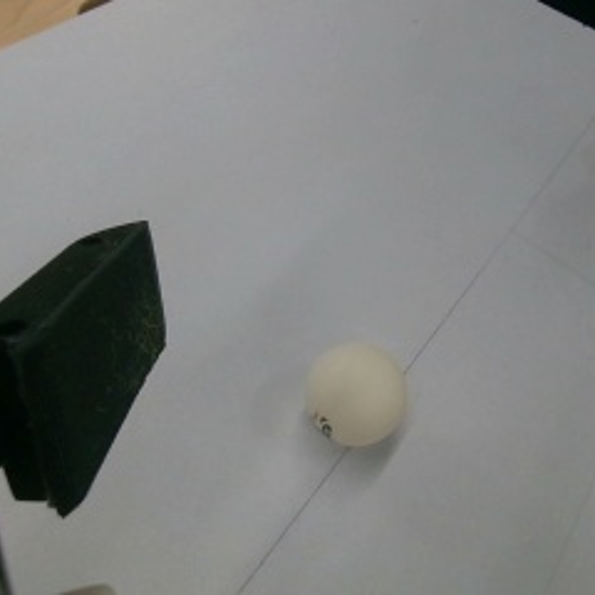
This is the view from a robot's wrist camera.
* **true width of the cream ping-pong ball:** 36 mm
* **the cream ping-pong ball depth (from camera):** 196 mm
